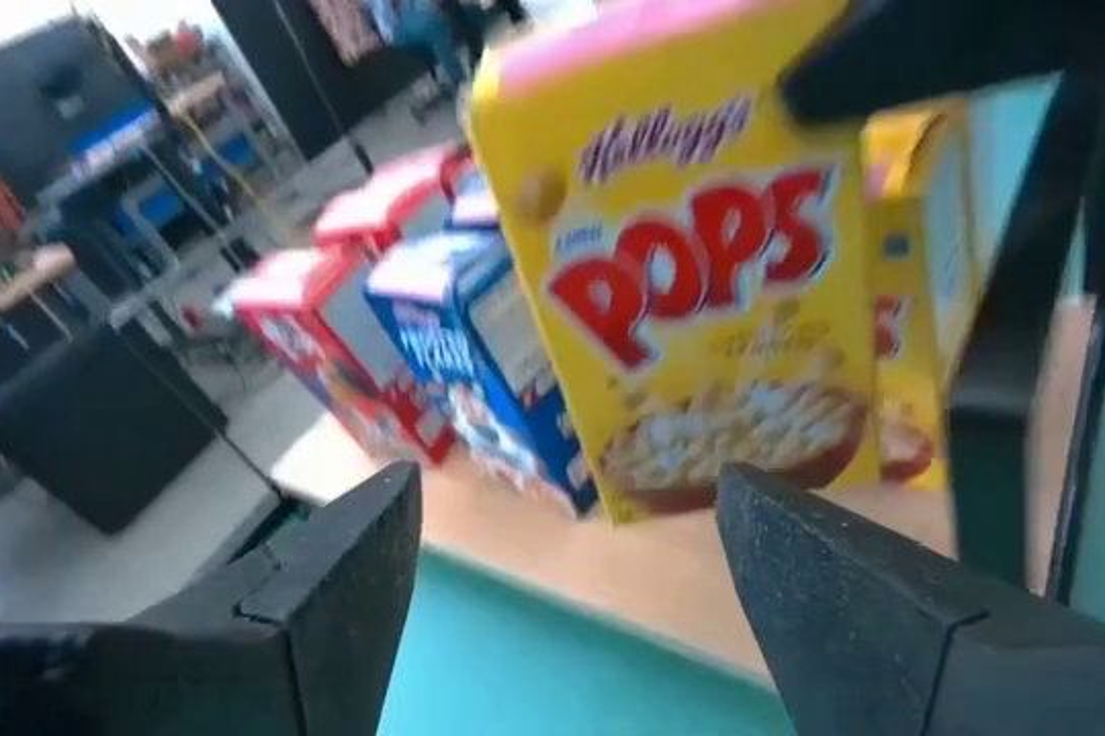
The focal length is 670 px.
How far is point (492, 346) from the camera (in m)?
0.241
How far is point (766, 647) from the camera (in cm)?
9.0
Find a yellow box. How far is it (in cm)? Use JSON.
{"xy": [917, 152], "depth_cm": 17.7}
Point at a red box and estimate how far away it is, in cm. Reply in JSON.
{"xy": [297, 299], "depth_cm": 30.2}
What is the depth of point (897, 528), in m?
0.230
